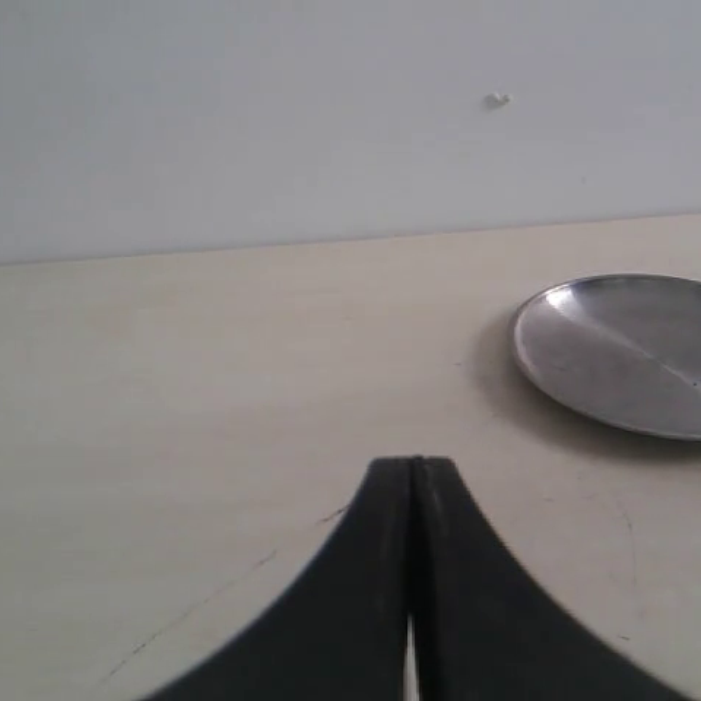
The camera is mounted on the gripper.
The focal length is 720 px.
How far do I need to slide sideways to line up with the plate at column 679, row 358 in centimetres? Maybe 18.5 centimeters right.
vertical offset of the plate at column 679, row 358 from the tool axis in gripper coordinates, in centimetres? Shift 13.0 centimeters down.
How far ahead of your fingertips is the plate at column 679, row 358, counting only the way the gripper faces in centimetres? About 35.8 centimeters, forward only.
